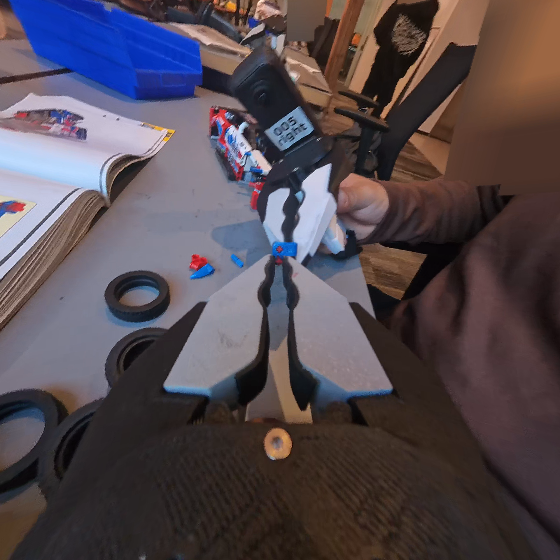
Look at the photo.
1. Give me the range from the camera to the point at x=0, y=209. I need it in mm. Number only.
172
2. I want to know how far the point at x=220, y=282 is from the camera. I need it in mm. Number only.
223
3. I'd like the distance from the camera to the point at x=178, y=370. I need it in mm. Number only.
69
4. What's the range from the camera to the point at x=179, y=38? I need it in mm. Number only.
551
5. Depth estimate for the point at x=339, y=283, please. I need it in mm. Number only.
267
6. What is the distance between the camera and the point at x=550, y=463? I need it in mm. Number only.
132
